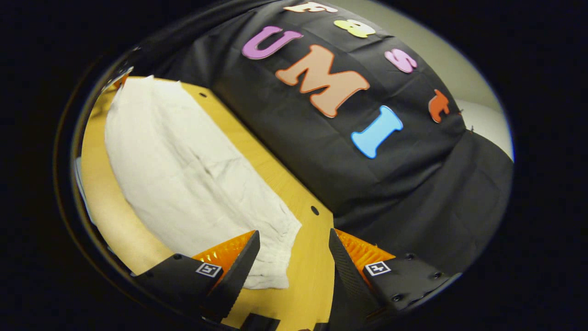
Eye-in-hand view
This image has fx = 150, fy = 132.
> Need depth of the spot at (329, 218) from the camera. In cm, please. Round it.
I'd say 68 centimeters.
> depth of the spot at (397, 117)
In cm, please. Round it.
The spot at (397, 117) sits about 54 centimeters away.
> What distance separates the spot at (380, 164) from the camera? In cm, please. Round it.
It's roughly 64 centimeters from the lens.
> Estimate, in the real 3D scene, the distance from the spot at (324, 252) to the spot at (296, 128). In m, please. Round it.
Straight line: 0.56 meters.
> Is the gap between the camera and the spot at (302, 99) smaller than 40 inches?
yes
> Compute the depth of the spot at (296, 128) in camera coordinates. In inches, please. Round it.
The spot at (296, 128) sits about 24 inches away.
